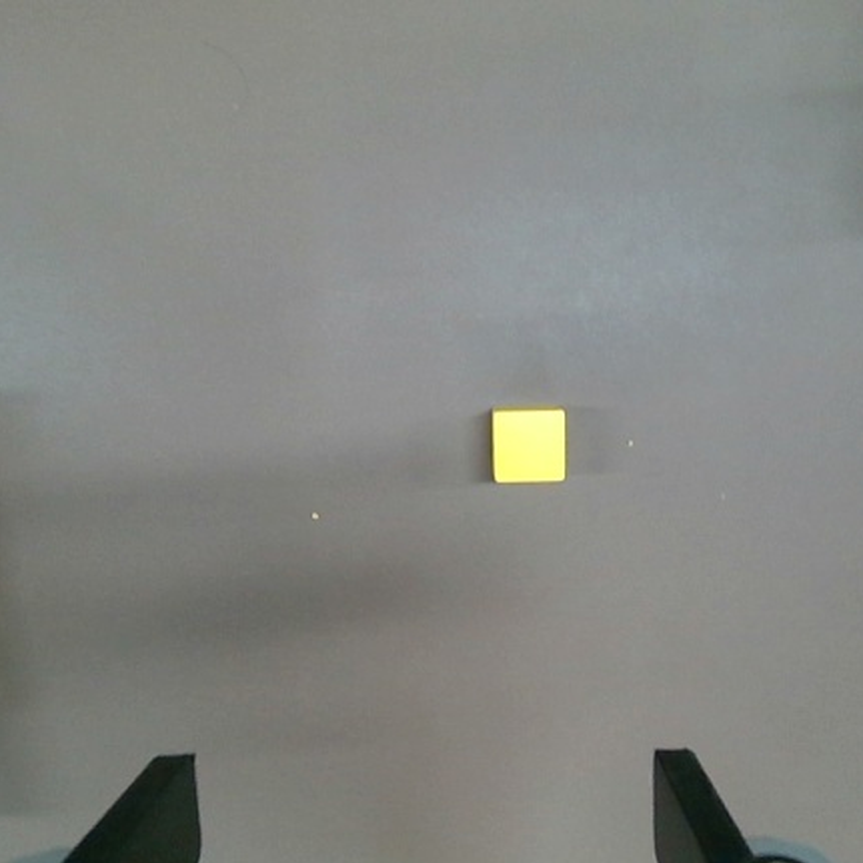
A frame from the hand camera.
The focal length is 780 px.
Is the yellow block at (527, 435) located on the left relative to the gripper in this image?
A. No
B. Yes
A. No
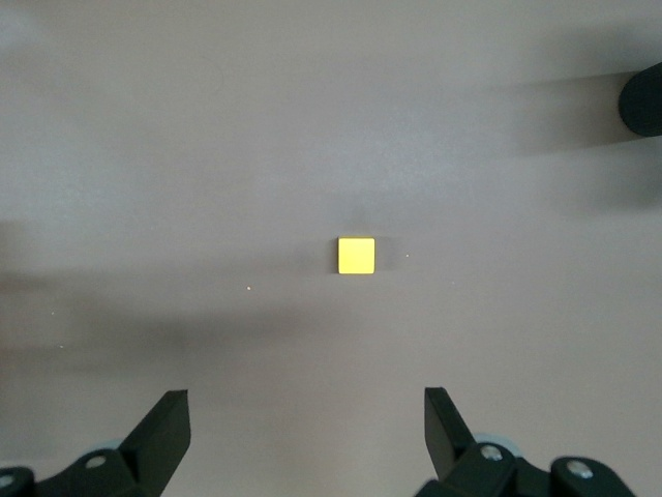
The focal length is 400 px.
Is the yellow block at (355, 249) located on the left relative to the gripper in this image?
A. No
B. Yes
A. No
